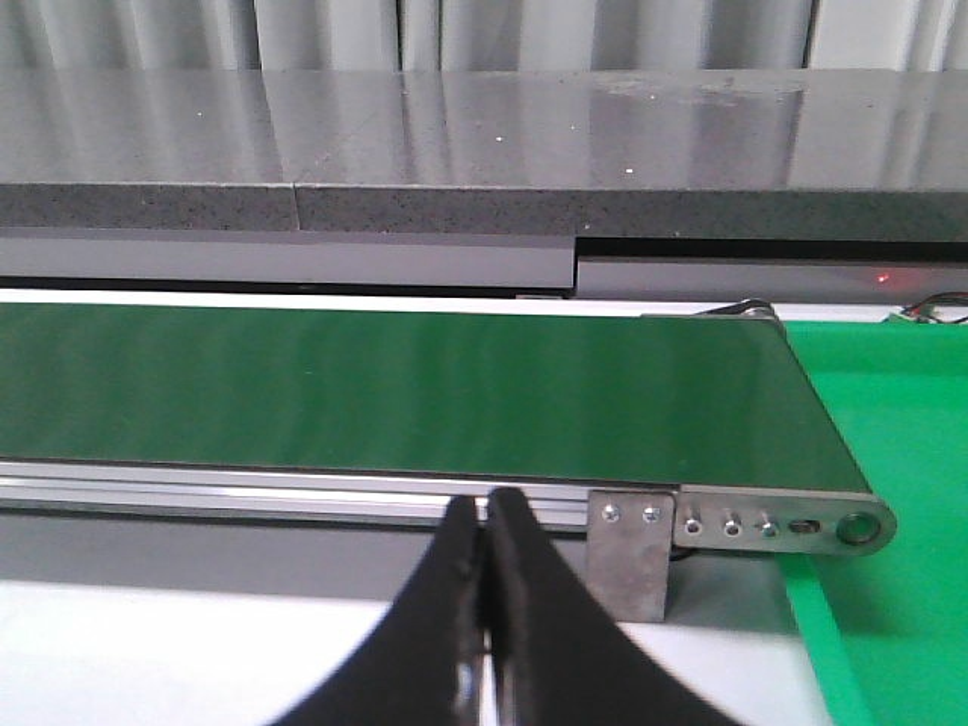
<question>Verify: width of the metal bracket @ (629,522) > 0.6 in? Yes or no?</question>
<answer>Yes</answer>
